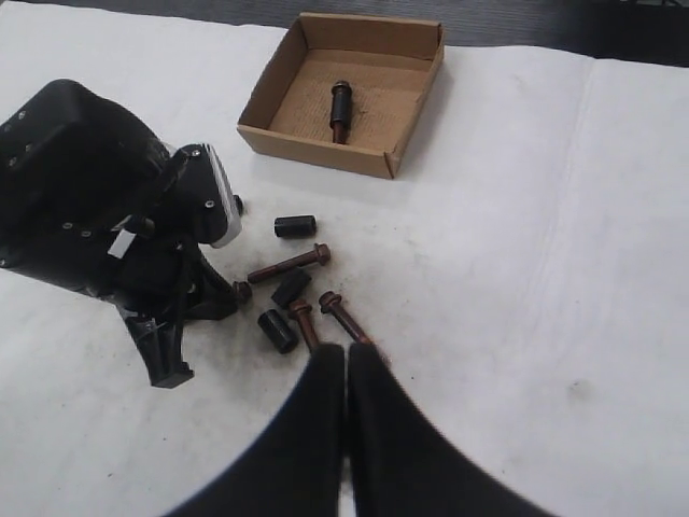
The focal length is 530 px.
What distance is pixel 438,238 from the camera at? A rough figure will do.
43 cm
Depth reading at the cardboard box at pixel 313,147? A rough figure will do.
47 cm
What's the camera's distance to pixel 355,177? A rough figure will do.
48 cm
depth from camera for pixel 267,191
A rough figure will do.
50 cm
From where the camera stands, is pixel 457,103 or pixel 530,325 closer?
pixel 530,325
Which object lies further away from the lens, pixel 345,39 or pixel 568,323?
pixel 345,39
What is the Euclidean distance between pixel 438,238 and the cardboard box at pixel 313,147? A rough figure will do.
14 cm
